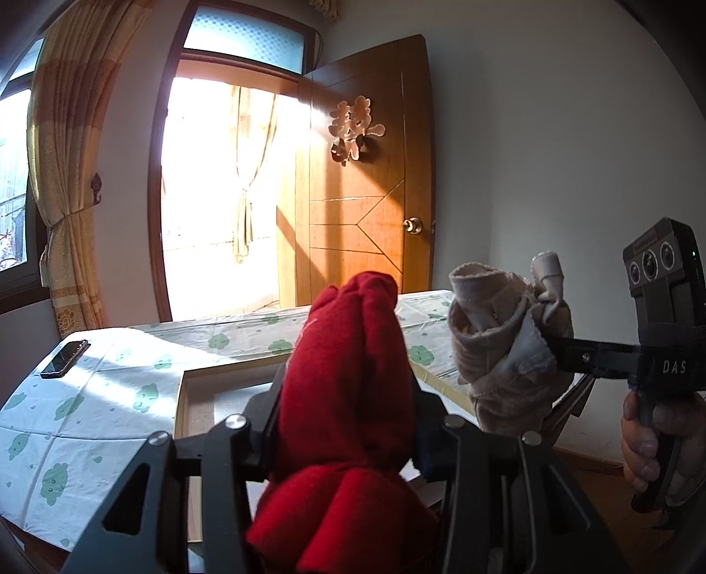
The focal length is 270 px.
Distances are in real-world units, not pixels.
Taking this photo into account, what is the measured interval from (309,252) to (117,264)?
95.5 centimetres

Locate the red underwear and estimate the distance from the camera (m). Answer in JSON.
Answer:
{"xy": [353, 353], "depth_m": 0.090}

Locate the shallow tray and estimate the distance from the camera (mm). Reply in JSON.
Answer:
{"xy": [185, 397], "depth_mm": 283}

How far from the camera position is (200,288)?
2547mm

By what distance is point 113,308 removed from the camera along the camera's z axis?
0.799 m

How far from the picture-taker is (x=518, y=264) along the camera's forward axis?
85.6 cm

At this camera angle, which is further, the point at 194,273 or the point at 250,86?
the point at 194,273

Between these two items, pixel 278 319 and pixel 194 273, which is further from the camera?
pixel 194 273

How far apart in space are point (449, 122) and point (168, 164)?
2526mm

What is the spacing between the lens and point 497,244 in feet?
2.945

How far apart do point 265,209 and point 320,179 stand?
1.888 m

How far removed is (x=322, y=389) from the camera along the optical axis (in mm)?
78

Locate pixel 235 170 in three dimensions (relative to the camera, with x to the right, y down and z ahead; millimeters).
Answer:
(-1186, -1428, 2509)

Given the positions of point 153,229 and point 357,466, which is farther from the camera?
point 153,229

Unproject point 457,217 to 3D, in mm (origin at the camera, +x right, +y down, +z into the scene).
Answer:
(445, -336, 969)

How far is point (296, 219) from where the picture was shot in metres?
1.409

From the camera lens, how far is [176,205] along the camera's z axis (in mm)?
2190

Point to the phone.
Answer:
[65,358]

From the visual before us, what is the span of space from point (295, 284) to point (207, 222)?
166.5cm

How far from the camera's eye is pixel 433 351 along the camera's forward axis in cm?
44.5
